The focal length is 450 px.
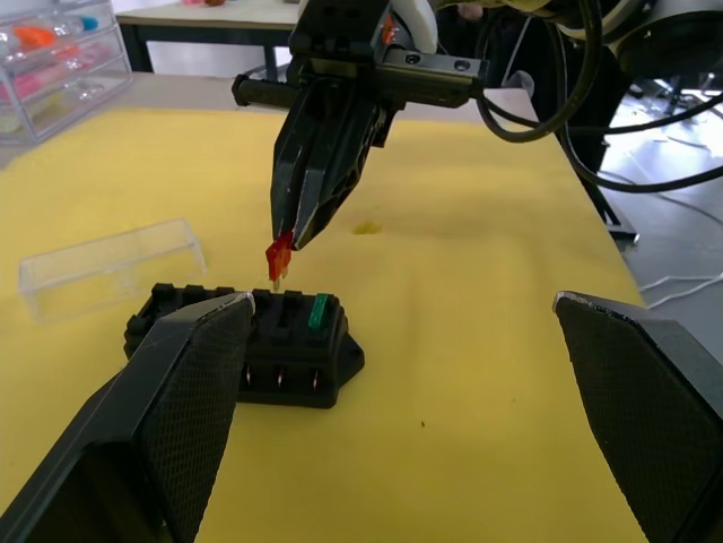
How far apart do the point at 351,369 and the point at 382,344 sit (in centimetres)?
2.8

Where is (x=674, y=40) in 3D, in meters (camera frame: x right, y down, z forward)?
(0.180, -0.127, 0.250)

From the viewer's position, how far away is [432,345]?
21.1 cm

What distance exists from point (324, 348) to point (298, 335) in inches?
0.52

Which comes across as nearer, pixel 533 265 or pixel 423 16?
pixel 423 16

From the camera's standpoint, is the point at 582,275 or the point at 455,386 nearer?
the point at 455,386

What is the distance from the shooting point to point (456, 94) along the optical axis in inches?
7.23

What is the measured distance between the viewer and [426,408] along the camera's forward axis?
0.181 metres

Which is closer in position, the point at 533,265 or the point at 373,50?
the point at 373,50

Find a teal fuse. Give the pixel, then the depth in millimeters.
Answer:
(321,311), 183 millimeters

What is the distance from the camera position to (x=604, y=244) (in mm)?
287

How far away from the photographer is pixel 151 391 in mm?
61

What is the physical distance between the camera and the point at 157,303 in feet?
0.642

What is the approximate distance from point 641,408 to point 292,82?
0.184m

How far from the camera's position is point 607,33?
269mm

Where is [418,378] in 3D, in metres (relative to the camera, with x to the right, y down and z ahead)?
(0.025, 0.050, 0.194)

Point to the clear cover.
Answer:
(114,266)

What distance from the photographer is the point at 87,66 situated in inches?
22.69

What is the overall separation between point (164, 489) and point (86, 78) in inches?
26.52
